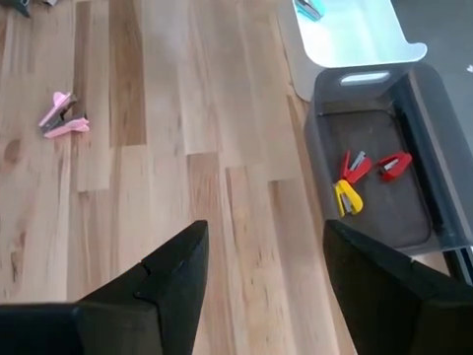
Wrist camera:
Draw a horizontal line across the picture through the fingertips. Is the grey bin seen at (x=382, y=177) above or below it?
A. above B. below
A
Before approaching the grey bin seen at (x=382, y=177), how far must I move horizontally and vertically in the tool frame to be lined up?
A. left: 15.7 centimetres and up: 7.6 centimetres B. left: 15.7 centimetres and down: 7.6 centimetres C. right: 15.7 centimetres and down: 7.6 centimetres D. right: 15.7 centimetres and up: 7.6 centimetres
C
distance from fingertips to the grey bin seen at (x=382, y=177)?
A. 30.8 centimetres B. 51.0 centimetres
A
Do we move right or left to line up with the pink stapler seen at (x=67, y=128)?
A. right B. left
B
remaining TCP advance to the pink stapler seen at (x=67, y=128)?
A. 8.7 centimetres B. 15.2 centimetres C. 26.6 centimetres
C
